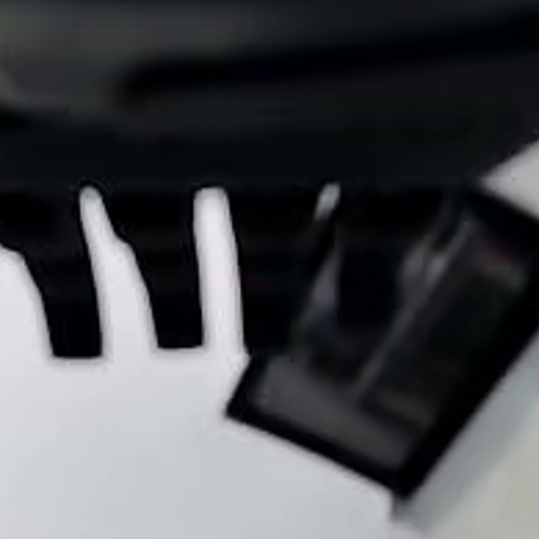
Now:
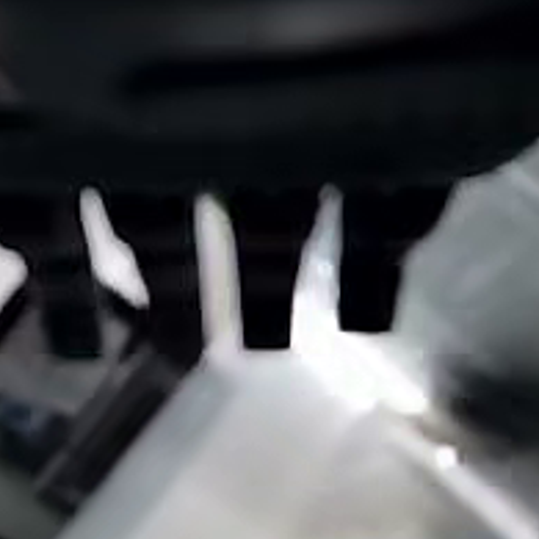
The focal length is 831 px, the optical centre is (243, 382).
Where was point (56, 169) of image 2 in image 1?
on the gripper
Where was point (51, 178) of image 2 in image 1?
on the gripper
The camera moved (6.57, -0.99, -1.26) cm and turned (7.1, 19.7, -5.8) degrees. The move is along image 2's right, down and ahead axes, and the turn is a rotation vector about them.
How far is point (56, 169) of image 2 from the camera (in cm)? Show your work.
Match in image 1: it moves with the camera, so can't triangulate
Estimated depth: about 6.5 cm
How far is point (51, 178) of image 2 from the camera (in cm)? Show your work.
Match in image 1: it moves with the camera, so can't triangulate
Estimated depth: about 6.7 cm
